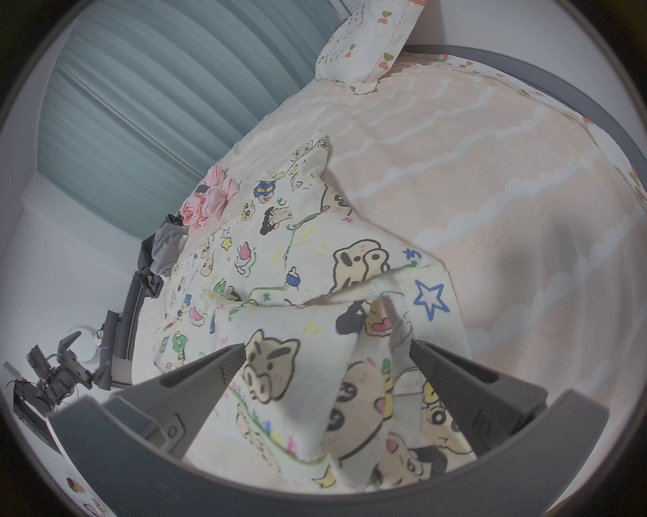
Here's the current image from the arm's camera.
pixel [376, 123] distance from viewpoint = 22.0 centimeters
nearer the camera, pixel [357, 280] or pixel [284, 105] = pixel [357, 280]
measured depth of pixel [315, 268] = 12.7 centimeters
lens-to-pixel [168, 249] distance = 48.6 centimeters
